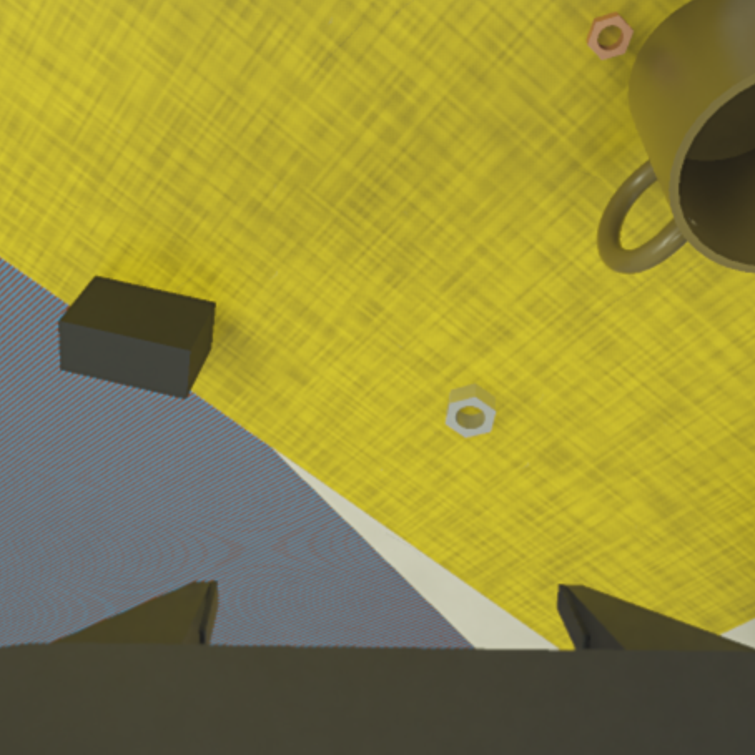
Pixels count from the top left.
Which way is the block at (137, 336), left or right of the gripper jaws?
Left, that's it.
What's the forward offset of the block at (137, 336) from the fingertips along the tool axis?
About 29.2 centimetres.
Are the gripper fingertips closer than 20 centimetres to the nut at (619, 44)? True or false?
False.
Guess how far the nut at (471, 421) is from the lens.
48.2 centimetres, roughly.
What is the two-direction offset between the gripper axis and the mug at (742, 148)?
The offset is 17.4 centimetres to the right and 6.7 centimetres up.
Need to know: does aligning with the nut at (471, 421) require a leftward move of the jaws? True or false?
False.
